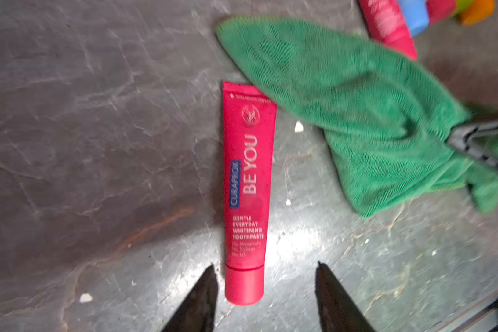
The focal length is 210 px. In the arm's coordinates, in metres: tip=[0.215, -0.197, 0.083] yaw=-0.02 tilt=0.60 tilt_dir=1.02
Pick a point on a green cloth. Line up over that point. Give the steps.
Green cloth: pixel (386, 113)
Spot straight below the gripper: (243, 237)
Gap right in the picture ~ 0.105 m
Gap up in the picture ~ 0.085 m
Picture right, in the arm's axes = (cos(yaw), sin(yaw)) = (cos(-0.02), sin(-0.02)) = (1.000, -0.020)
Picture up, in the arm's axes = (-sin(yaw), cos(yaw)) = (0.020, 1.000)
Move = gap right * picture right + gap up * picture up = 0.105 * (1.000, -0.020) + 0.085 * (0.020, 1.000) = (0.107, 0.083) m
Goal = tip + move = (0.215, -0.197) + (0.107, 0.083) = (0.322, -0.114) m
Length of the move = sqrt(0.107**2 + 0.083**2) = 0.135 m
Lined up before the move (within 0.02 m)? 0.135 >= 0.02, so no
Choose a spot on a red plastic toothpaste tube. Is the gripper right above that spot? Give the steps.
Red plastic toothpaste tube: pixel (249, 110)
Spot straight below the gripper: (243, 237)
Gap right in the picture ~ 0.007 m
Gap up in the picture ~ 0.087 m
Picture right, in the arm's axes = (cos(yaw), sin(yaw)) = (cos(-0.02), sin(-0.02)) = (1.000, -0.020)
Picture up, in the arm's axes = (-sin(yaw), cos(yaw)) = (0.020, 1.000)
Move = gap right * picture right + gap up * picture up = 0.007 * (1.000, -0.020) + 0.087 * (0.020, 1.000) = (0.009, 0.087) m
Goal = tip + move = (0.215, -0.197) + (0.009, 0.087) = (0.224, -0.110) m
Length of the move = sqrt(0.009**2 + 0.087**2) = 0.087 m
Lined up (within 0.02 m)? 0.087 >= 0.02, so no
